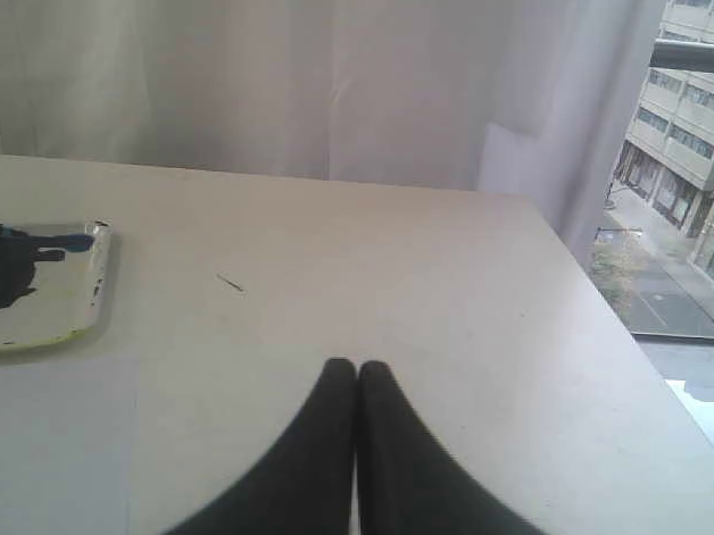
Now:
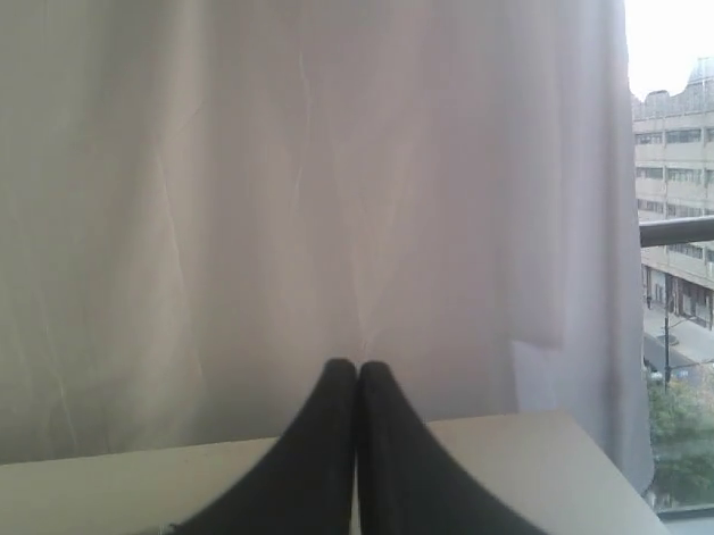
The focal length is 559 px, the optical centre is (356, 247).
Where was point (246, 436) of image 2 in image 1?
[190, 170]
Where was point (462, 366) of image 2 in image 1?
[431, 140]
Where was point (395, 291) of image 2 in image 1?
[379, 38]
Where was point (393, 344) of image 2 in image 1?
[365, 101]
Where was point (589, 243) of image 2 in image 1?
[605, 24]
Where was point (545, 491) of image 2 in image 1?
[490, 256]
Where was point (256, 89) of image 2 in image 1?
out of view
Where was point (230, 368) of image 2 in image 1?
[179, 91]
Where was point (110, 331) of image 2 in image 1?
[42, 17]
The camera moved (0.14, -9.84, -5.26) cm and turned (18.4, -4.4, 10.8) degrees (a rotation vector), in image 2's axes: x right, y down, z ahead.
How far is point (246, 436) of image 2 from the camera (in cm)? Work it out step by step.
In image 1: (190, 170)
Lens distortion: small
Without the rotation = (190, 170) rotated by (-18.4, 4.4, -10.8) degrees = (239, 379)
Disparity in y = 379 − 436 = -57 px
Pixels from centre = 379 − 247 = 132 px
Depth = (focal length × move down − pixels from centre × move ahead) ÷ disparity = (559 × (-9.84) − 132 × (-5.26)) ÷ (-57) = (-5500.56 − (-694.32)) ÷ (-57) = -4806.24 ÷ (-57) = 84.3 cm
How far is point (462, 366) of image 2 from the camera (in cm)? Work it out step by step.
In image 1: (431, 140)
Lens distortion: small
Without the rotation = (431, 140) rotated by (-18.4, 4.4, -10.8) degrees = (470, 304)
Disparity in y = 304 − 366 = -62 px
Pixels from centre = 304 − 247 = 57 px
Depth = (focal length × move down − pixels from centre × move ahead) ÷ disparity = (559 × (-9.84) − 57 × (-5.26)) ÷ (-62) = (-5500.56 − (-299.82)) ÷ (-62) = -5200.74 ÷ (-62) = 83.9 cm
